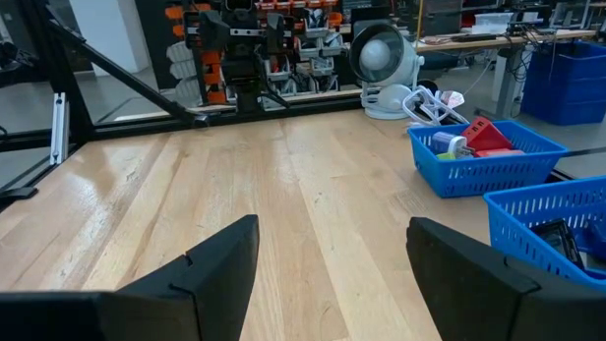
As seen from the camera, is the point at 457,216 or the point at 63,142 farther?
the point at 63,142

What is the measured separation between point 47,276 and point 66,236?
7.2 centimetres

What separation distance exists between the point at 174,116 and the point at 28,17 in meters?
0.29

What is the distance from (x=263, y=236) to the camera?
0.36 metres

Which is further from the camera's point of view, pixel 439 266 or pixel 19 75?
pixel 19 75

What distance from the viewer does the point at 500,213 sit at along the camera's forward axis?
27.4cm

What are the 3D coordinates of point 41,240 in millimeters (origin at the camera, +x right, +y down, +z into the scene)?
(-314, 84, 376)

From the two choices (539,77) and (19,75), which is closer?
(19,75)

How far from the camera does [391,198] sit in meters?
0.41

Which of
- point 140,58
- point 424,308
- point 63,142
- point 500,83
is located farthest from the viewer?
point 140,58

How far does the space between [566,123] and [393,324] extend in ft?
10.81

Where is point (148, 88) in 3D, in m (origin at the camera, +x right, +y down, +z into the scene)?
(-0.325, -0.171, 0.661)

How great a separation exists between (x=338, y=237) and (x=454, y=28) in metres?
3.29

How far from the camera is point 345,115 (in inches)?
28.40

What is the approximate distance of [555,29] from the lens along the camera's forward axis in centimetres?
249.2

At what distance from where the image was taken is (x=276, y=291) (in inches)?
11.32

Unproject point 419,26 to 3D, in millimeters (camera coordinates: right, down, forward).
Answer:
(1010, -1255, 2760)

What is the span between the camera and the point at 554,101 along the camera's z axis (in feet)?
8.76

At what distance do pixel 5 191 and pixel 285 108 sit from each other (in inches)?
20.34

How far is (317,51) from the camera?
86.65 inches

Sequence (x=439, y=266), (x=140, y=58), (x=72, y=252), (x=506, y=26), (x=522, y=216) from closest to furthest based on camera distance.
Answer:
(x=439, y=266)
(x=522, y=216)
(x=72, y=252)
(x=506, y=26)
(x=140, y=58)

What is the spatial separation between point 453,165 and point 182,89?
9.134 ft

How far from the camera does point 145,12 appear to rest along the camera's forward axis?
12.325ft
